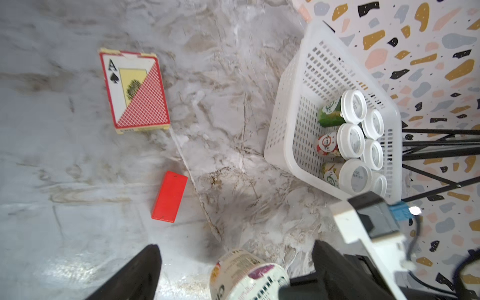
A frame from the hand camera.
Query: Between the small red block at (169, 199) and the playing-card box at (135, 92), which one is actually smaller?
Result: the small red block
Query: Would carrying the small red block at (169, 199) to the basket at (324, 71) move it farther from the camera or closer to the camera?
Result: farther
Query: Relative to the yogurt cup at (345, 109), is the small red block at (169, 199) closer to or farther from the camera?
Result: closer
